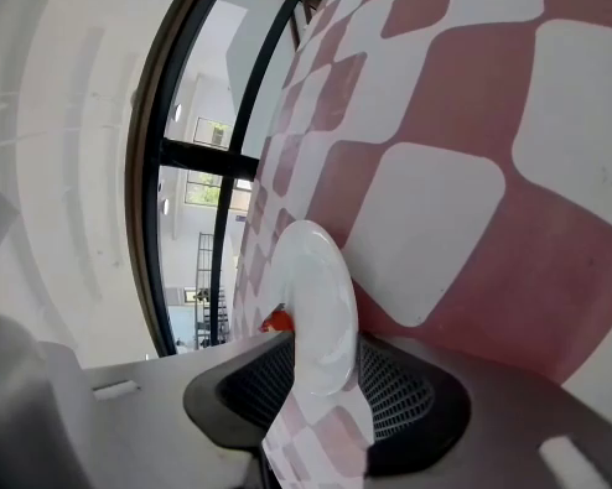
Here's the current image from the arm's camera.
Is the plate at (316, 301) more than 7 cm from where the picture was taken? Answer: yes
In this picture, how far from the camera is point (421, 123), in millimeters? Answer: 82 mm
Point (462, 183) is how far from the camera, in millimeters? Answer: 65 mm
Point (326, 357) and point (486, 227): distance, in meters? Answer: 0.125 m
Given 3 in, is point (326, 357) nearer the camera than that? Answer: no
